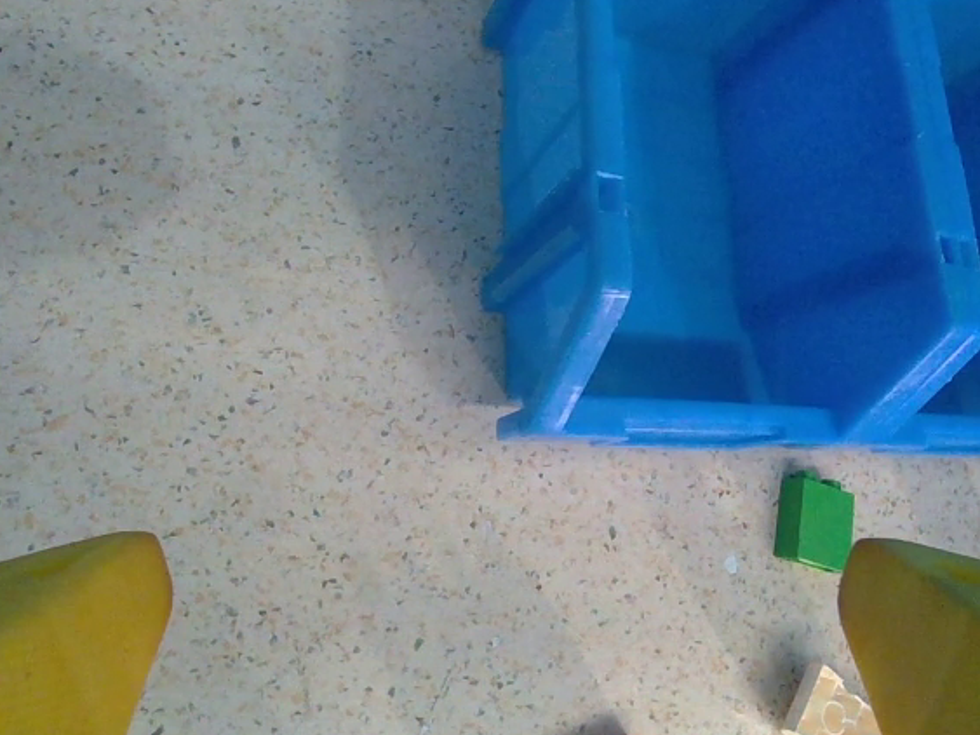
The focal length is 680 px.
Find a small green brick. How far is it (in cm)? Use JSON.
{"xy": [815, 509], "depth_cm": 31.9}
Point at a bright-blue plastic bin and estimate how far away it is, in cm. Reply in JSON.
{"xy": [742, 260], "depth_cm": 35.3}
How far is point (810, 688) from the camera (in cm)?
29.7
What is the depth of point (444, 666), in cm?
26.1
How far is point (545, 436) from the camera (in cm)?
24.5
